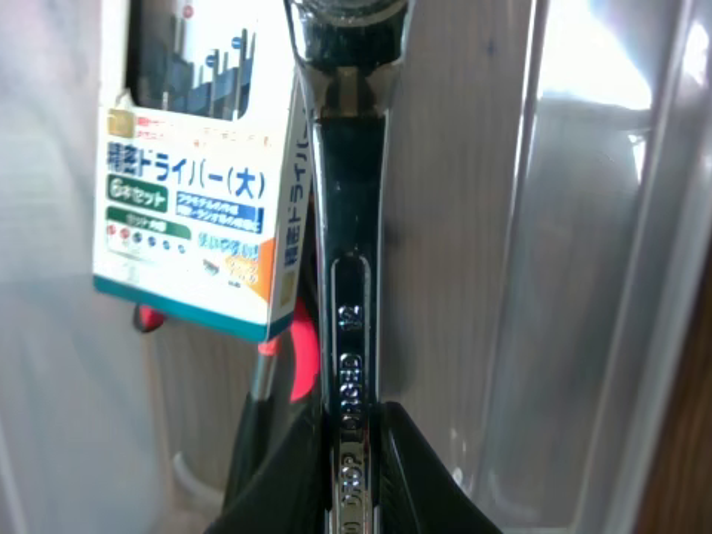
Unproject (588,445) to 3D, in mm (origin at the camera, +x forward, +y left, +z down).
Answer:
(235, -113, 87)

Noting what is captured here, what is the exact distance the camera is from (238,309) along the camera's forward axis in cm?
16.1

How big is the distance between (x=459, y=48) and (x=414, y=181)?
5.3 cm

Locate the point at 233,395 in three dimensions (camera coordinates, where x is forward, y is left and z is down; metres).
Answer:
(0.234, 0.060, 0.063)

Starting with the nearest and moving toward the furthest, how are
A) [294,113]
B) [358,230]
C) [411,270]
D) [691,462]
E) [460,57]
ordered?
[358,230] < [294,113] < [460,57] < [411,270] < [691,462]

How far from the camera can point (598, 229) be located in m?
0.20

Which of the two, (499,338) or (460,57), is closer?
(460,57)

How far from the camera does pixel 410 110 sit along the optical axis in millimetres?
190

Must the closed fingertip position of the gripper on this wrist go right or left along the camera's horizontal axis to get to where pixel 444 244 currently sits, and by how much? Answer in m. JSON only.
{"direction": "right", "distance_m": 0.039}

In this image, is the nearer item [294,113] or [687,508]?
[294,113]

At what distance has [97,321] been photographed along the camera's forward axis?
22.5 centimetres

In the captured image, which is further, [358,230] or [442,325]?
[442,325]

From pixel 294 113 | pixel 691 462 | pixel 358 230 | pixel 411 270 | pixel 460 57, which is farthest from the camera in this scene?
pixel 691 462

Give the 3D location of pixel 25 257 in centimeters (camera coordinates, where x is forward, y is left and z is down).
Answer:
(21.6, 15.1, -0.4)

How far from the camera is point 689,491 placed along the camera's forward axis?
0.24 metres

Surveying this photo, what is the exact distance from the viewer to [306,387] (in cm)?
19.1

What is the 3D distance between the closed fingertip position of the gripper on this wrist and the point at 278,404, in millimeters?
135

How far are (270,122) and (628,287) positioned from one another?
16.6 centimetres

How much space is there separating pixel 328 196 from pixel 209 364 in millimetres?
179

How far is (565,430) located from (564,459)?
17 mm

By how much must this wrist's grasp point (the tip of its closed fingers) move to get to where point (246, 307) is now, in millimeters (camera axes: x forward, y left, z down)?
(64, 34, -21)

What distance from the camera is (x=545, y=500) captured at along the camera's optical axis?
0.809ft

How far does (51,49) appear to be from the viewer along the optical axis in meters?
0.19

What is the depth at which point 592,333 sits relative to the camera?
0.711ft

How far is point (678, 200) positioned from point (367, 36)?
18.7 centimetres

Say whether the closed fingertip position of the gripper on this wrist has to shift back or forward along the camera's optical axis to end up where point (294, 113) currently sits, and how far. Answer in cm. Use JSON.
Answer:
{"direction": "forward", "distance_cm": 4.9}

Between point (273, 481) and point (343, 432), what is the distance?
20 mm
